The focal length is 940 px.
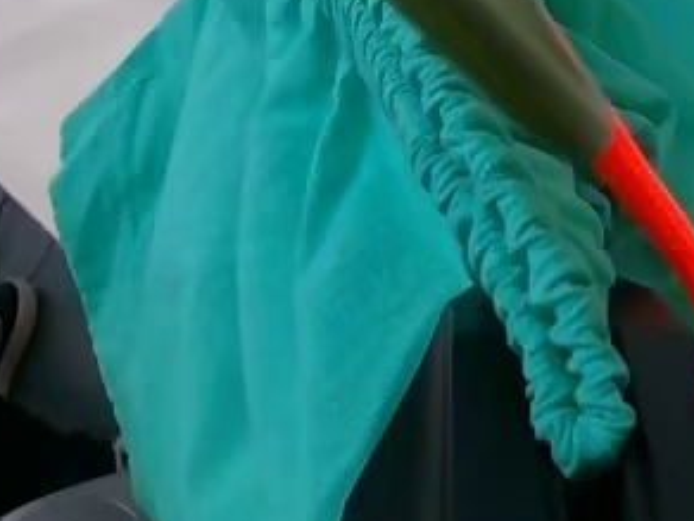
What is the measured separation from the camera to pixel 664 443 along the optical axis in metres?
0.06

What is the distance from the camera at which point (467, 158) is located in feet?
0.27

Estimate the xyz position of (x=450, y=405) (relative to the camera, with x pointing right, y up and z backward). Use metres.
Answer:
(0.007, -0.010, -0.066)

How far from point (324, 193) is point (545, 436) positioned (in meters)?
0.07

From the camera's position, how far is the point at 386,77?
0.09 m

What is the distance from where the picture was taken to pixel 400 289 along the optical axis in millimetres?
114

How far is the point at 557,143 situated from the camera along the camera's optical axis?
3.49 inches

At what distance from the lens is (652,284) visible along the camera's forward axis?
0.305 ft

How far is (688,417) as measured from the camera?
64 mm

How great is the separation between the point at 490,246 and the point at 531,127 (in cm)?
1.8

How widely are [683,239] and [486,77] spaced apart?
2.6 centimetres

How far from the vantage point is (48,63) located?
1.163 feet

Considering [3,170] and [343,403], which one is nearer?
[343,403]

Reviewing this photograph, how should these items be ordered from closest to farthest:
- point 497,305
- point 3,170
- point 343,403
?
point 497,305
point 343,403
point 3,170

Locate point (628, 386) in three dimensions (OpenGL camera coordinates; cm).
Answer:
(2.1, -0.9, -6.7)

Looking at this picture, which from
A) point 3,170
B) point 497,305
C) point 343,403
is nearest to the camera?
point 497,305

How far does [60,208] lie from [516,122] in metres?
0.20

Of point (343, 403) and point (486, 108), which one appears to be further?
point (343, 403)

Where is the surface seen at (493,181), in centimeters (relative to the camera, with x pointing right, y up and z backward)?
(1.3, 0.7, -7.9)

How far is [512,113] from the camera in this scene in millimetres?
88
